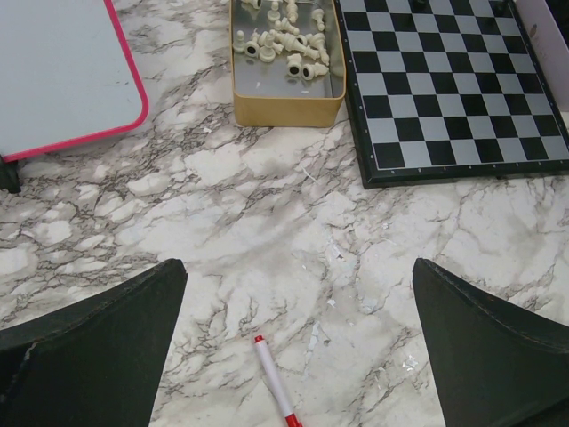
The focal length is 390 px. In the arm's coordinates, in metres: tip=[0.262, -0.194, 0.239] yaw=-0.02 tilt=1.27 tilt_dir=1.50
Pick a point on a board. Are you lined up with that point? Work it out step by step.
Board: pixel (455, 117)
Spot straight below the gripper: (263, 332)
Gap right in the picture ~ 0.214 m
Gap up in the picture ~ 0.245 m
Picture right, in the arm's axes = (cos(yaw), sin(yaw)) = (cos(-0.02), sin(-0.02)) = (1.000, -0.020)
Picture up, in the arm's axes = (-sin(yaw), cos(yaw)) = (0.020, 1.000)
Move = gap right * picture right + gap up * picture up = 0.214 * (1.000, -0.020) + 0.245 * (0.020, 1.000) = (0.219, 0.241) m
Goal = tip + move = (0.262, -0.194) + (0.219, 0.241) = (0.481, 0.047) m
Distance to move = sqrt(0.219**2 + 0.241**2) = 0.326 m
Lined up (within 0.02 m)? 0.326 >= 0.02, so no
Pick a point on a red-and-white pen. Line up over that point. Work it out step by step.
Red-and-white pen: pixel (264, 353)
Spot straight below the gripper: (263, 332)
Gap right in the picture ~ 0.001 m
Gap up in the picture ~ -0.019 m
Picture right, in the arm's axes = (cos(yaw), sin(yaw)) = (cos(-0.02), sin(-0.02)) = (1.000, -0.020)
Picture up, in the arm's axes = (-sin(yaw), cos(yaw)) = (0.020, 1.000)
Move = gap right * picture right + gap up * picture up = 0.001 * (1.000, -0.020) + (-0.019) * (0.020, 1.000) = (0.001, -0.019) m
Goal = tip + move = (0.262, -0.194) + (0.001, -0.019) = (0.263, -0.213) m
Distance to move = sqrt(0.001**2 + (-0.019)**2) = 0.019 m
Lined up before moving (within 0.02 m)? 0.019 < 0.02, so yes
